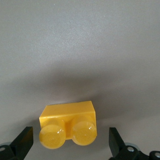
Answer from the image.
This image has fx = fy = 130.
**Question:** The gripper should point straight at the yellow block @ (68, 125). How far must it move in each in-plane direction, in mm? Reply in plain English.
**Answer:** Shift 1mm to the left and 18mm up.

